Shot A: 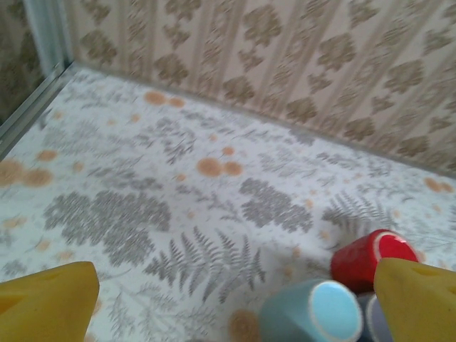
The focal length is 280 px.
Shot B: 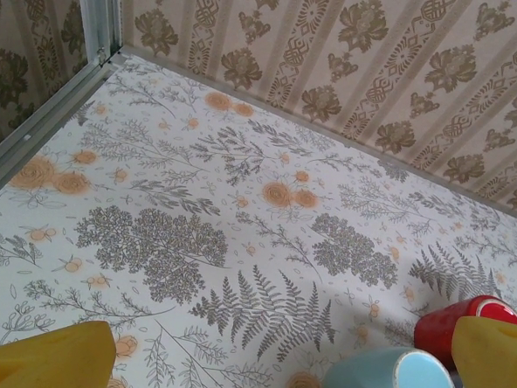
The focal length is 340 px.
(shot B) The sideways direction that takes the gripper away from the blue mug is left.
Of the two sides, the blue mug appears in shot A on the right.
